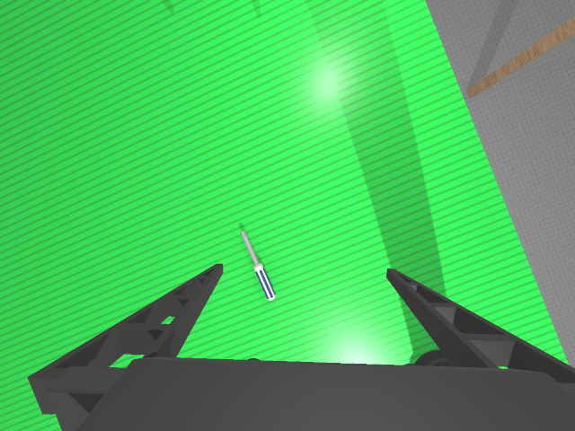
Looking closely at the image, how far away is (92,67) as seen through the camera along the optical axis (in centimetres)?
33.4

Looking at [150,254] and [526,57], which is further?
[526,57]

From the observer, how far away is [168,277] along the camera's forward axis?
344 mm

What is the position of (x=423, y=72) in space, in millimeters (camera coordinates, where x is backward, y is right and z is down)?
(-311, 212, -223)

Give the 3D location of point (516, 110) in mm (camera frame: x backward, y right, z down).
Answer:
(-1149, 1314, -601)

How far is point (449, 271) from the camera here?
12.70 inches

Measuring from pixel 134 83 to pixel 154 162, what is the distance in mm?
134

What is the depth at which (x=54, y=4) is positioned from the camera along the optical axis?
1.090 feet

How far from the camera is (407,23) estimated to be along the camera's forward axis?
30.9 cm

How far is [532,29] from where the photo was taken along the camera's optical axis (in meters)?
1.126

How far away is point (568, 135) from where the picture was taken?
1142 mm

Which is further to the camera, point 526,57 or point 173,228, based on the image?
point 526,57

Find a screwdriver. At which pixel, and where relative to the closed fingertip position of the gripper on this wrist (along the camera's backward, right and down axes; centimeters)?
(260, 271), offset (-20.0, -5.4, 5.7)

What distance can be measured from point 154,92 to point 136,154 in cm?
10.8

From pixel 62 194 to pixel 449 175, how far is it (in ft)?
2.123

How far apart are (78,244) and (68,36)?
35.0 cm

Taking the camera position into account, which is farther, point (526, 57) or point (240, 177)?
point (526, 57)

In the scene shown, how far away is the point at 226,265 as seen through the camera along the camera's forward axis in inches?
13.34
